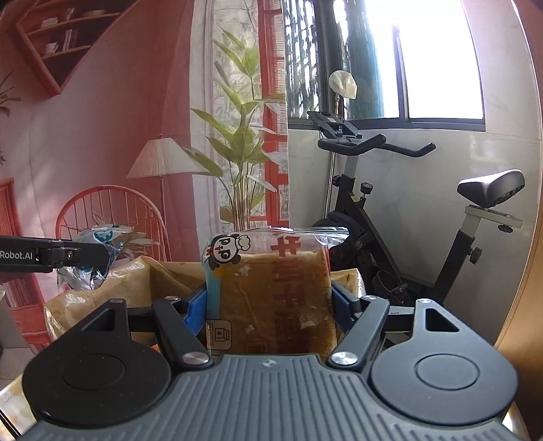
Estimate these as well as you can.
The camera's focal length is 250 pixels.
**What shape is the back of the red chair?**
The back of the red chair is a rounded arch.

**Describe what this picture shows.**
A two-jawed gripper holds a clear-wrapped brown item over an open cardboard box, in a room with an exercise bike, a tall leafy plant, a lamp and a window.

**Distance from camera to the panda-printed cake pack at (x=272, y=292): does it exceed 60 millimetres?**
Yes.

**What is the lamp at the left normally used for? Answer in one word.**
Lighting

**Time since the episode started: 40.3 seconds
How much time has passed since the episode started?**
40.3 seconds have passed since the episode started.

**Estimate how far the surface at (x=410, y=80) lies from the panda-printed cake pack at (x=272, y=292) in the physical scene. (in mm) No need to be exact. Reply in plain English.**
Estimated: 1410 millimetres.

**Next, the distance between the surface at (x=302, y=320) and the surface at (x=343, y=209). (in mm) No need to be exact. Reply in plain English.**
Straight line: 1043 millimetres.

**I'd like the distance from the camera to the surface at (x=382, y=227). (in mm) No need to be exact. Reply in plain English.**
Its depth is about 1218 millimetres.

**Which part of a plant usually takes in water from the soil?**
The roots

